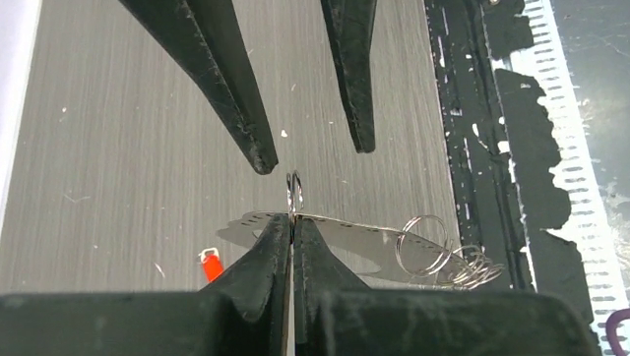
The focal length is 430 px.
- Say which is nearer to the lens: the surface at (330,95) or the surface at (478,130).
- The surface at (478,130)
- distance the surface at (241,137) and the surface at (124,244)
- Roughly 52.6 cm
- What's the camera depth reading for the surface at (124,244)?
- Roughly 58.0 cm
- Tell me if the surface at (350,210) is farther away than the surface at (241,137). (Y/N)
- Y
